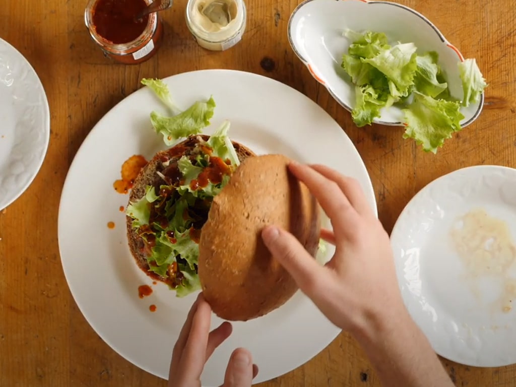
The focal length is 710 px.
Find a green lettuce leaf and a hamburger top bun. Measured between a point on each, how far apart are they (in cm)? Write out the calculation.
Green lettuce leaf: pixel (184, 121), depth ≈ 55.6 cm
Hamburger top bun: pixel (243, 244), depth ≈ 44.2 cm
Difference across the image ≈ 10.1 cm
Depth difference = 55.6 - 44.2 = 11.4 cm
Distance = √(difference across the image² + depth difference²) = √(10.1² + 11.4²) = 15.2 cm
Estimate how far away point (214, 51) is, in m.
0.583
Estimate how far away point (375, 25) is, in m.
0.570
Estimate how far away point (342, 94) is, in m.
0.565
